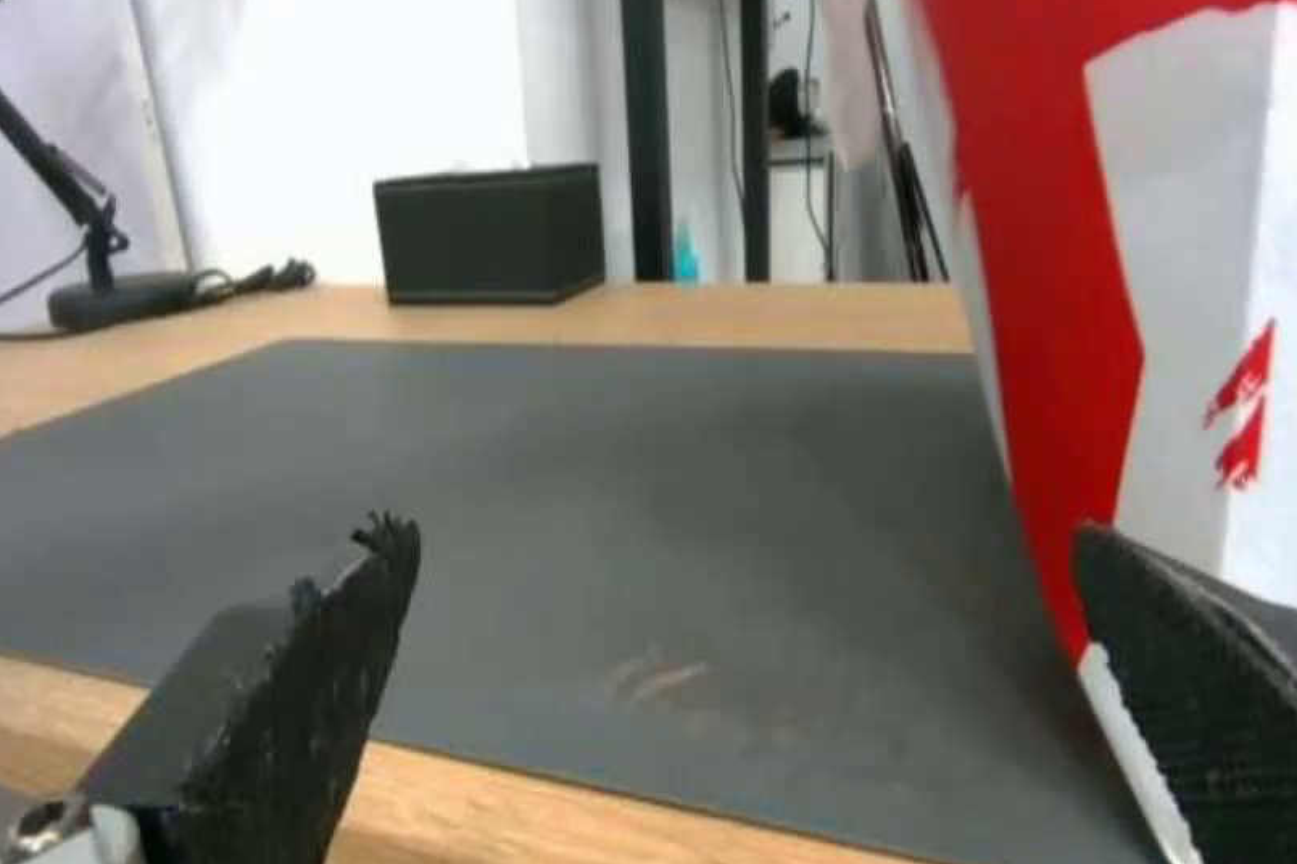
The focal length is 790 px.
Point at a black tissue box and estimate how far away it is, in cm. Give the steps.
Location: (501, 237)
Opposite edges: (381, 247), (601, 230)
Size in the image = √((601 − 381)² + (247 − 230)²) = 221 px
Actual size ≈ 22.7 cm
Distance = focal length × actual size ÷ size in the image = 790 × 22.7 ÷ 221 = 81.1 cm
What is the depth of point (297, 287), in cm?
97.1
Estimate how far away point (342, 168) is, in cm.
95.3
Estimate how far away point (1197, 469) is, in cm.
15.6
